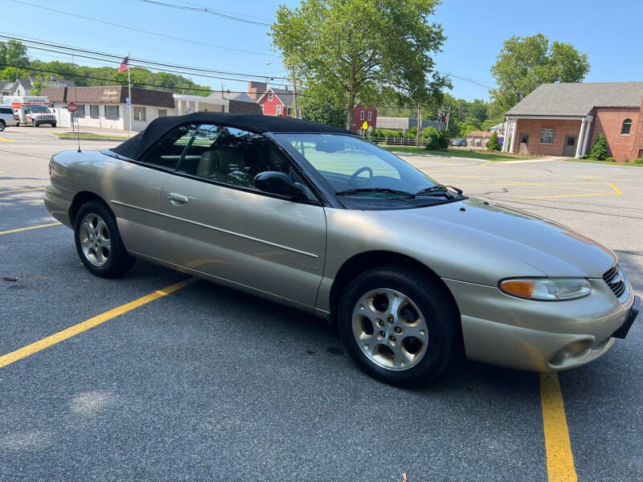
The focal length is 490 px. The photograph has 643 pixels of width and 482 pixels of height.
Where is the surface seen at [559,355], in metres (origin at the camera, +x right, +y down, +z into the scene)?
(1.27, 0.61, 2.60)

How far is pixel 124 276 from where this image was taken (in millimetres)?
4660

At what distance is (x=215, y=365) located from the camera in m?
3.12

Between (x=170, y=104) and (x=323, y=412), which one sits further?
(x=170, y=104)

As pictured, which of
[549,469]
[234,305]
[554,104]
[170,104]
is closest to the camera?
[549,469]

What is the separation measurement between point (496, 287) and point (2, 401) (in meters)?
2.70

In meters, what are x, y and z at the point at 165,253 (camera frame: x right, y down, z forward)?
(-1.27, 0.10, 3.96)

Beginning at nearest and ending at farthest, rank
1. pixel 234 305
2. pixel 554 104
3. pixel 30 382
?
1. pixel 30 382
2. pixel 234 305
3. pixel 554 104

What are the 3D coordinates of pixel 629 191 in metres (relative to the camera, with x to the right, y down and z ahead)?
(9.97, -1.60, 15.78)

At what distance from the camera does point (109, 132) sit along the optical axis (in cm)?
4781

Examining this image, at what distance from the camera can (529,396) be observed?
9.82 feet

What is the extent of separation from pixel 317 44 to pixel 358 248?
40.9 meters

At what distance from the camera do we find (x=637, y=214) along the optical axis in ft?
34.6

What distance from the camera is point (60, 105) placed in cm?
6469

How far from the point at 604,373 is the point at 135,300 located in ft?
11.8

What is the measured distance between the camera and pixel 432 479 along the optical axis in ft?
7.26

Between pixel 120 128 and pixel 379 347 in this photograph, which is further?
pixel 120 128

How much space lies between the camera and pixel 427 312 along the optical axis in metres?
2.76

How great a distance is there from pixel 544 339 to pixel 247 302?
2.48m

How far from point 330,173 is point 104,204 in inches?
85.2

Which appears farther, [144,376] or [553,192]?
[553,192]

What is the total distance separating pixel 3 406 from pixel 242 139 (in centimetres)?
228

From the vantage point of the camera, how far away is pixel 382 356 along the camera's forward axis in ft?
9.93
